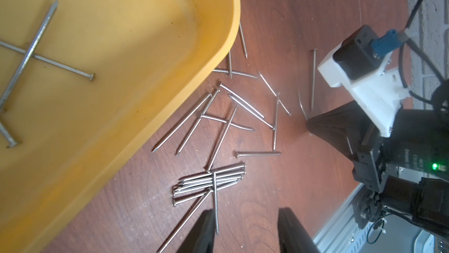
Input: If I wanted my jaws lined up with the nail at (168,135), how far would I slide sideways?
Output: Left by 3.0 in
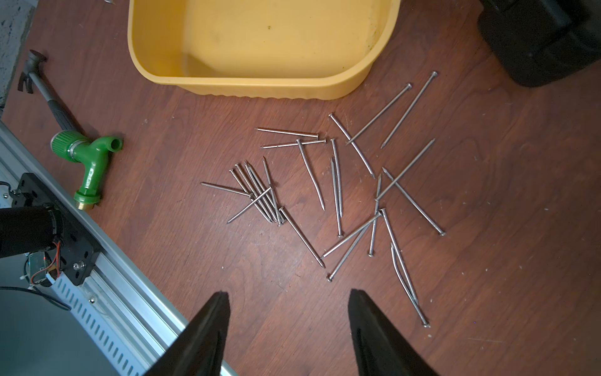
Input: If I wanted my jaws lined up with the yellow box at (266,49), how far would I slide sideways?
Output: Left by 1.1 in
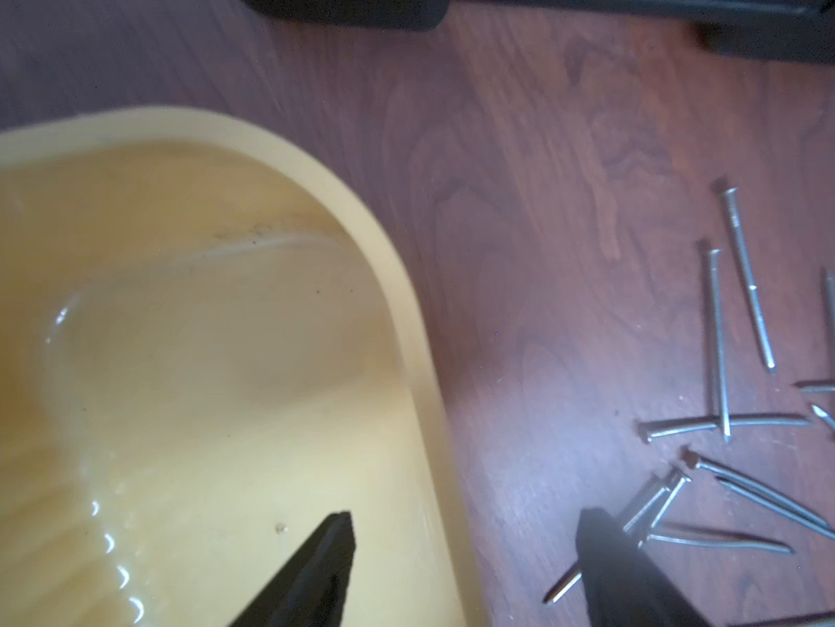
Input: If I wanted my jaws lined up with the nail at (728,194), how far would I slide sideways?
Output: Right by 4.1 in
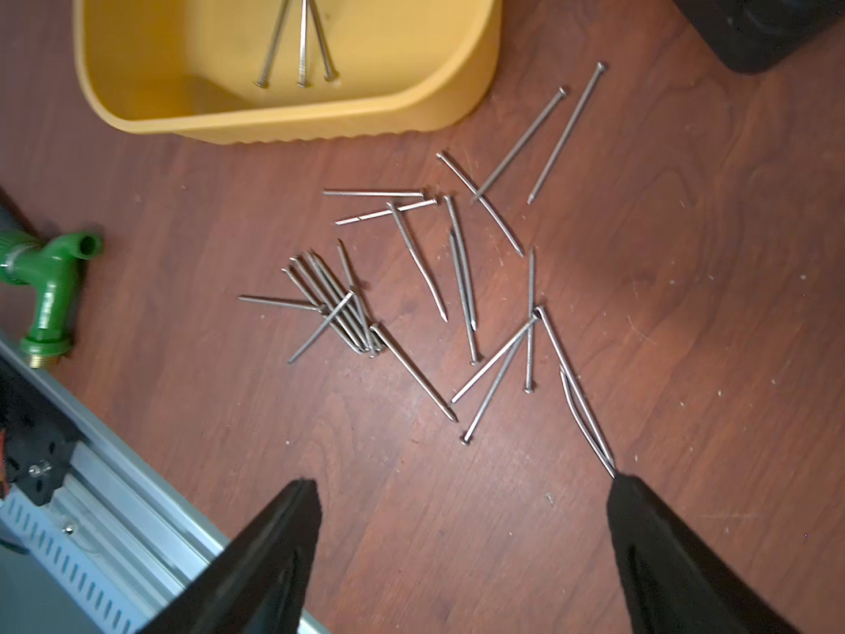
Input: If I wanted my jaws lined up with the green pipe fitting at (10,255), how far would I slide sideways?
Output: Left by 13.8 in
